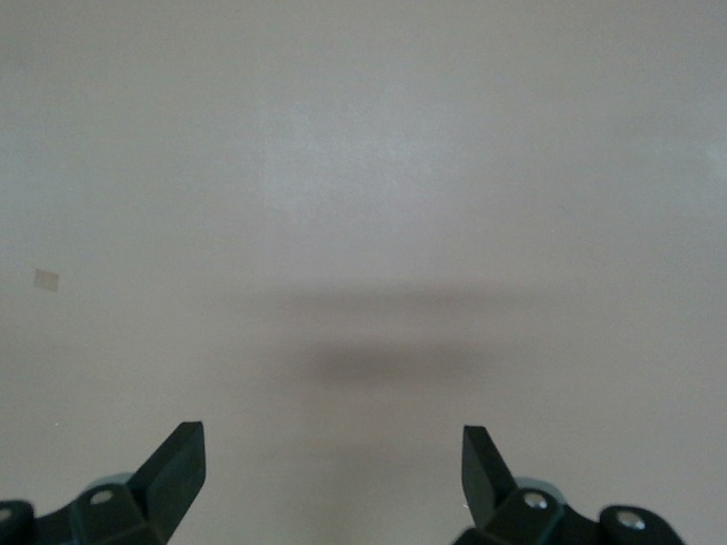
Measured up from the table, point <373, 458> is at 0cm.
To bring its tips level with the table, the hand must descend 40cm.
